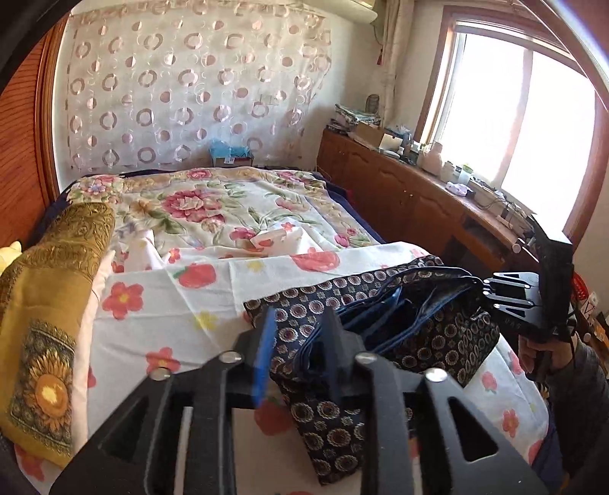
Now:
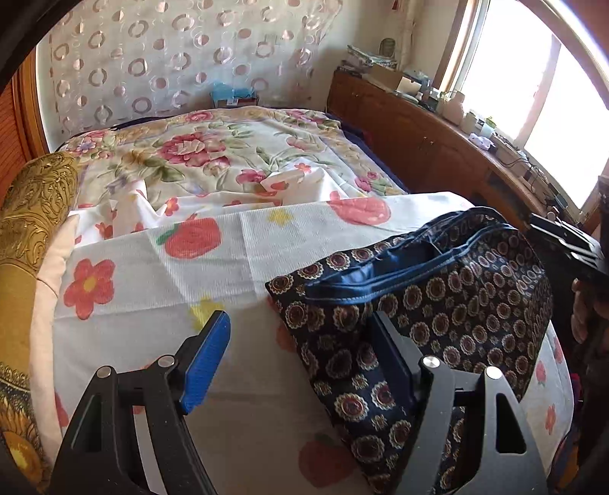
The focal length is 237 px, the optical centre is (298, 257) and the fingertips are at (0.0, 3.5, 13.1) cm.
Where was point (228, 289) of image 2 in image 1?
[219, 308]
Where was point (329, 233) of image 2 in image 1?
[288, 276]
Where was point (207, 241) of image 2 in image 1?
[207, 279]
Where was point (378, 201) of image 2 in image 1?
[331, 254]
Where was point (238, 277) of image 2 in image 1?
[225, 301]
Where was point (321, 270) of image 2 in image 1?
[278, 297]
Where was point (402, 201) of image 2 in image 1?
[352, 253]
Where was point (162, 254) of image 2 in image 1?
[177, 284]
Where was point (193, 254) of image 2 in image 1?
[197, 286]
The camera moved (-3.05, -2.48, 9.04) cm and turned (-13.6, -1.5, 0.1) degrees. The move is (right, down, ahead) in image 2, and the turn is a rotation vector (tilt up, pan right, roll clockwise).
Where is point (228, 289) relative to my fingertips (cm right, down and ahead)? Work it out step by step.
Match in image 1: (219, 308)
Lens distortion: too large to triangulate
Depth by eye ≈ 14.9 cm
Right of the camera ≈ -4.6 cm
Down from the camera ≈ 2.1 cm
Offset = (right, down, depth) - fingertips = (-4.6, 2.1, 14.9) - (0.0, 3.5, 13.1) = (-4.6, -1.4, 1.8) cm
Is that point where the fingertips would close? no
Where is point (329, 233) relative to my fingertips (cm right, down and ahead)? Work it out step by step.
Match in image 1: (288, 276)
Lens distortion: small
Corrected for the turn = (288, 276) rotated by (13.6, 1.5, -0.1) degrees = (294, 219)
Disparity in x = 294 - 329 = -35 px
Pixels from centre = 294 - 298 = -4 px
Depth = (focal length · move right - pixels from centre · move ahead) / disparity = (237 · (-3.05) - (-4) · 9.04) / (-35) = (-722.85 - (-36.16)) / (-35) = -686.69 / (-35) = 19.6 cm
Right of the camera = (x - centre x) · depth / focal length = (329 - 298) · 19.6 / 237 = 2.6 cm
Down from the camera = (y - centre y) · depth / focal length = (233 - 257) · 19.6 / 237 = -2.0 cm
Offset = (right, down, depth) - fingertips = (2.6, -2.0, 19.6) - (0.0, 3.5, 13.1) = (2.6, -5.5, 6.5) cm
Is that point where the fingertips would close? no
